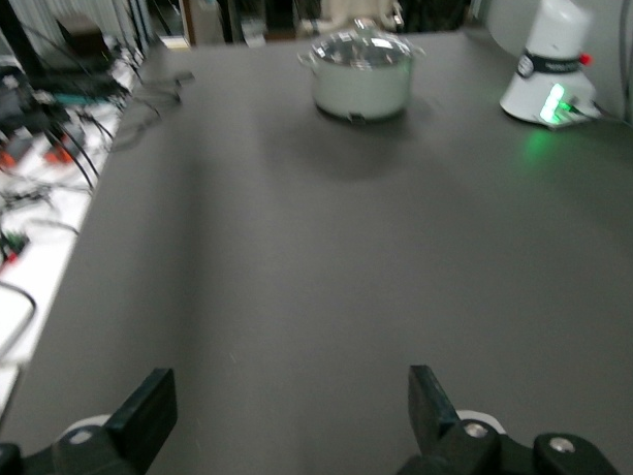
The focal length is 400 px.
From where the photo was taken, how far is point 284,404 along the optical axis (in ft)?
1.477

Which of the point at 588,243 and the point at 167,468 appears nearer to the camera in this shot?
the point at 167,468

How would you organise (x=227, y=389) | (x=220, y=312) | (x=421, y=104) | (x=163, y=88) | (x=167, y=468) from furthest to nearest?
1. (x=163, y=88)
2. (x=421, y=104)
3. (x=220, y=312)
4. (x=227, y=389)
5. (x=167, y=468)

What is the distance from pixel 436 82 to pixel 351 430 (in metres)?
1.001

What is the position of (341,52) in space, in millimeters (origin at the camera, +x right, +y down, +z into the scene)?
(56, -417, 899)

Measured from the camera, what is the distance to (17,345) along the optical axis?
0.511m

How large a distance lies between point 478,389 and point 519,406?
4.6 centimetres

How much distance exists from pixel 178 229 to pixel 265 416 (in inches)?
14.22

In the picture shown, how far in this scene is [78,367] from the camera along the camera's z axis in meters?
0.486

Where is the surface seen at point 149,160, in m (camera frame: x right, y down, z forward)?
(-0.349, -0.161, 0.835)

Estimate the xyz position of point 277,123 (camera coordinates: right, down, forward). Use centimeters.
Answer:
(-9.3, -27.0, 94.9)

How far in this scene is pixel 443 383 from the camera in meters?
0.466

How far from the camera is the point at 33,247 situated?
2.134 ft

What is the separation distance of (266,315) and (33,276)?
37.2 centimetres

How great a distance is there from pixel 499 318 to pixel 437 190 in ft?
0.957

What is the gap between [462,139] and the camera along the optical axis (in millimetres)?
888

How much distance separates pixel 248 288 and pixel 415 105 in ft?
2.277

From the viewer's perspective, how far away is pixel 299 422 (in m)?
0.434

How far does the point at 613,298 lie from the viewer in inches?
21.83

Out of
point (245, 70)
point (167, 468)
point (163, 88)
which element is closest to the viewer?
point (167, 468)

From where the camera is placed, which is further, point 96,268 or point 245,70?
point 245,70

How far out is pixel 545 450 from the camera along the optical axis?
0.095 metres
